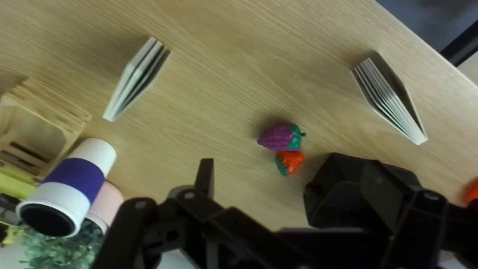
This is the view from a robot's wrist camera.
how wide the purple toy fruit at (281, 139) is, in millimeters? About 44 mm.
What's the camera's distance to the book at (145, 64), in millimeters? About 331 mm.
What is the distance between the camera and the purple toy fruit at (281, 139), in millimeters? About 437 mm.
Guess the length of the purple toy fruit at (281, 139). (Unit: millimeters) About 71 mm.
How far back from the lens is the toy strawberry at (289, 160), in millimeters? About 475 mm.
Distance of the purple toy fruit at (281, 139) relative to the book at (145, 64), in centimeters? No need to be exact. About 23 cm.
